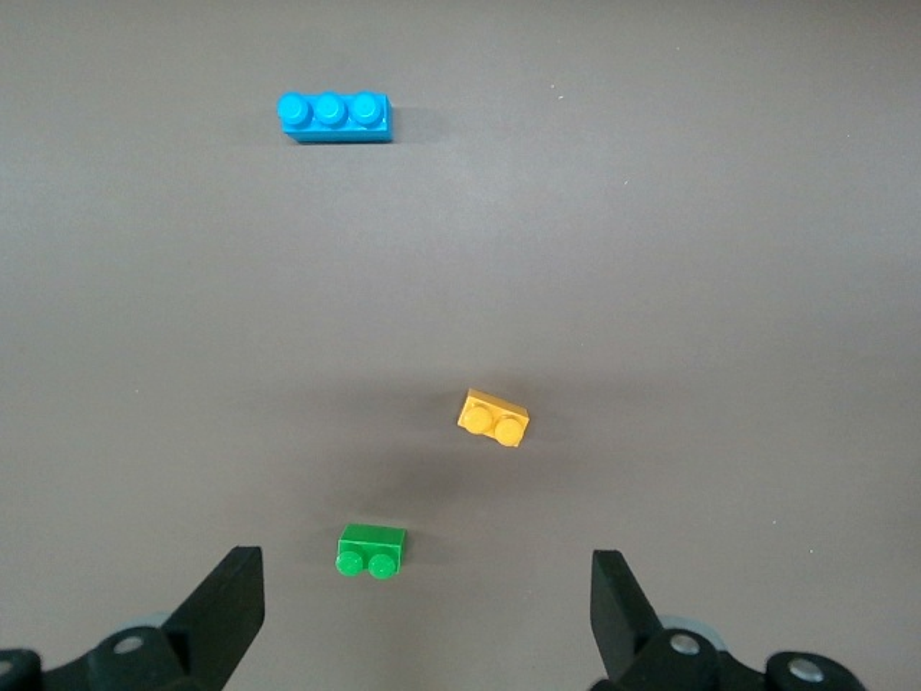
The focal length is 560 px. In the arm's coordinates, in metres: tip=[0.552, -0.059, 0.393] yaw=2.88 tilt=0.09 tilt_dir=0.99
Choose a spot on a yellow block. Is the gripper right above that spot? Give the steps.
Yellow block: pixel (487, 416)
Spot straight below the gripper: (465, 344)
Offset right in the image: about 0.020 m
Offset up in the image: about -0.060 m
Image right, in the arm's axes = (cos(yaw), sin(yaw)) = (cos(2.88), sin(2.88)) = (-0.966, 0.259)
Image up, in the arm's axes = (-sin(yaw), cos(yaw)) = (-0.259, -0.966)
Move = offset right * image right + offset up * image up = 0.020 * (-0.966, 0.259) + (-0.060) * (-0.259, -0.966) = (-0.004, 0.063) m
New position = tip + move = (0.552, -0.059) + (-0.004, 0.063) = (0.548, 0.004) m
Distance to move = sqrt((-0.004)^2 + 0.063^2) = 0.063 m
Lined up (within 0.02 m)? 0.063 >= 0.02, so no
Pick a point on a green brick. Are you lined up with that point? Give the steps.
Green brick: pixel (371, 547)
Spot straight below the gripper: (465, 344)
Offset right in the image: about -0.095 m
Offset up in the image: about -0.194 m
Image right, in the arm's axes = (cos(yaw), sin(yaw)) = (cos(2.88), sin(2.88)) = (-0.966, 0.259)
Image up, in the arm's axes = (-sin(yaw), cos(yaw)) = (-0.259, -0.966)
Move = offset right * image right + offset up * image up = -0.095 * (-0.966, 0.259) + (-0.194) * (-0.259, -0.966) = (0.142, 0.163) m
New position = tip + move = (0.552, -0.059) + (0.142, 0.163) = (0.694, 0.104) m
Distance to move = sqrt(0.142^2 + 0.163^2) = 0.216 m
Lined up (within 0.02 m)? 0.216 >= 0.02, so no
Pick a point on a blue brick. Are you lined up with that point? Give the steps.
Blue brick: pixel (314, 118)
Spot straight below the gripper: (465, 344)
Offset right in the image: about -0.127 m
Offset up in the image: about 0.209 m
Image right, in the arm's axes = (cos(yaw), sin(yaw)) = (cos(2.88), sin(2.88)) = (-0.966, 0.259)
Image up, in the arm's axes = (-sin(yaw), cos(yaw)) = (-0.259, -0.966)
Move = offset right * image right + offset up * image up = -0.127 * (-0.966, 0.259) + 0.209 * (-0.259, -0.966) = (0.069, -0.235) m
New position = tip + move = (0.552, -0.059) + (0.069, -0.235) = (0.621, -0.294) m
Distance to move = sqrt(0.069^2 + (-0.235)^2) = 0.245 m
Lined up (within 0.02 m)? 0.245 >= 0.02, so no
